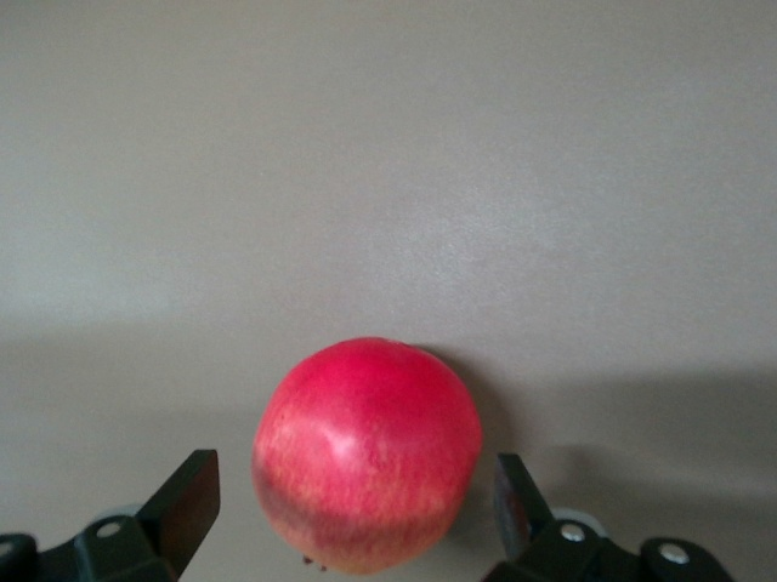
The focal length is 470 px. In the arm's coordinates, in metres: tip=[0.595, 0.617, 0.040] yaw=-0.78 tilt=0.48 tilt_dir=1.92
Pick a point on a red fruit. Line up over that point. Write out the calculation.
Red fruit: at (368, 441)
Spot straight below the gripper: (360, 463)
Error right in the image ≈ 0.016 m
Error up in the image ≈ 0.014 m
Image right, in the arm's axes = (cos(yaw), sin(yaw)) = (cos(-0.78), sin(-0.78)) = (0.711, -0.703)
Image up, in the arm's axes = (-sin(yaw), cos(yaw)) = (0.703, 0.711)
Move = error right × image right + error up × image up = 0.016 × (0.711, -0.703) + 0.014 × (0.703, 0.711) = (0.021, -0.001) m
Target = tip + move = (0.595, 0.617) + (0.021, -0.001) = (0.616, 0.616) m
Distance to move = √(0.021² + (-0.001)²) = 0.021 m
Already lined up (within 0.02 m)? 0.021 ≥ 0.02, so no
